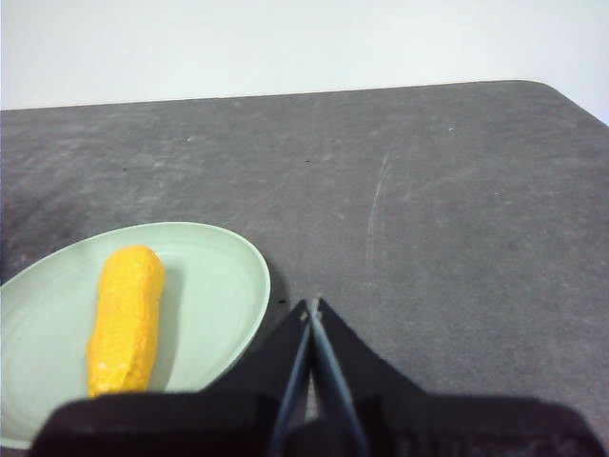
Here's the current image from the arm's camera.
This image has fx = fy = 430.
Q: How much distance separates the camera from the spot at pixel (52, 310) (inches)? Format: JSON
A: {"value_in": 12.4}
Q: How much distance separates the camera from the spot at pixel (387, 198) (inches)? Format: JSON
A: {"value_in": 16.8}
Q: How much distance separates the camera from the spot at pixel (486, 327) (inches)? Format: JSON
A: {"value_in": 11.0}
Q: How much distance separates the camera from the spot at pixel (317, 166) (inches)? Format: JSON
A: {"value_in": 19.9}
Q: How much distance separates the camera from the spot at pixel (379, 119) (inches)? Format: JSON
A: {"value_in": 24.5}
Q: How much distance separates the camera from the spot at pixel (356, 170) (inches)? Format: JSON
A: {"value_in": 19.1}
